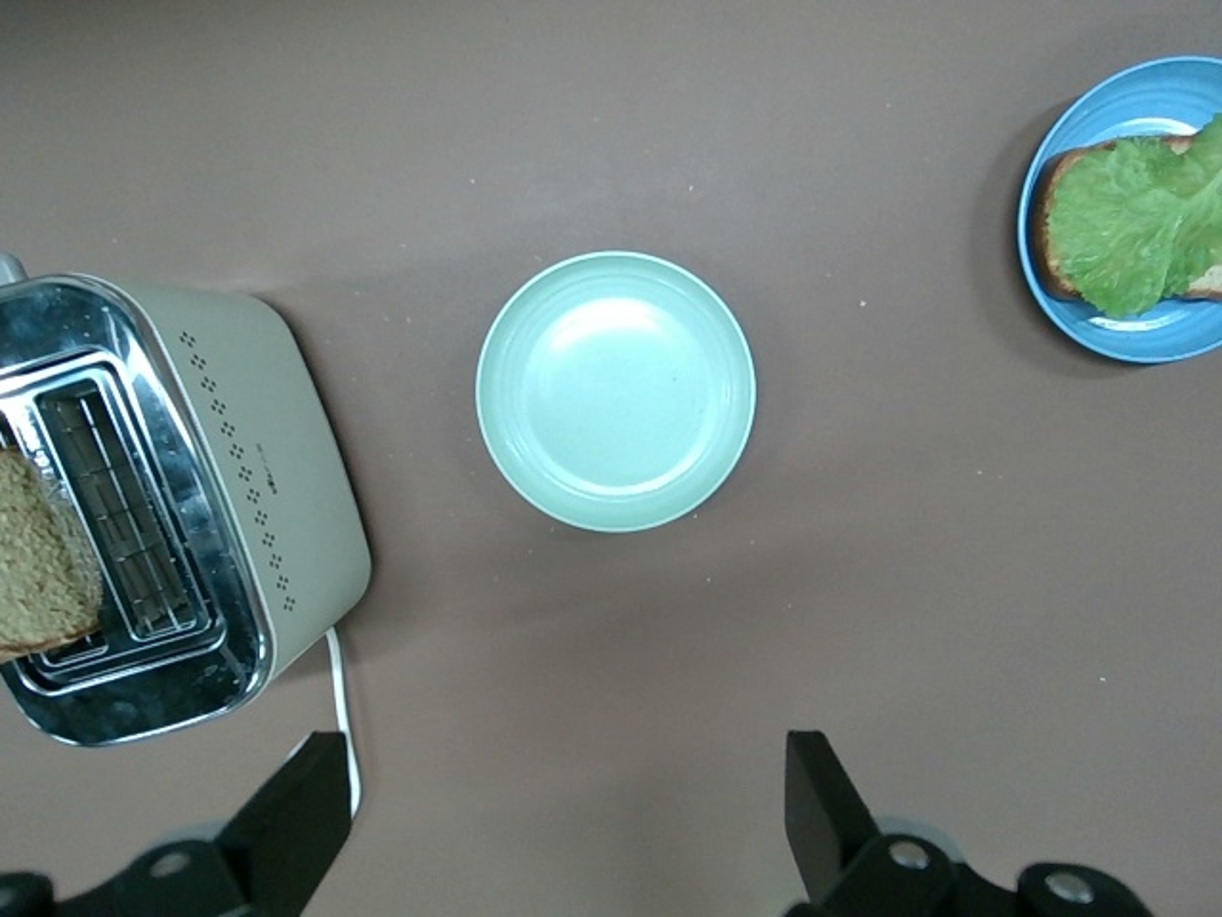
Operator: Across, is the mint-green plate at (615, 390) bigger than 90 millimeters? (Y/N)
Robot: Y
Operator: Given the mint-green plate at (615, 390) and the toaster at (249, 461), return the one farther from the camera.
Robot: mint-green plate
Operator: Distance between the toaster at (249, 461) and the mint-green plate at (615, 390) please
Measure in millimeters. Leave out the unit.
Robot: 248
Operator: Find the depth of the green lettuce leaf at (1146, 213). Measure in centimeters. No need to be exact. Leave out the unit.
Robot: 47
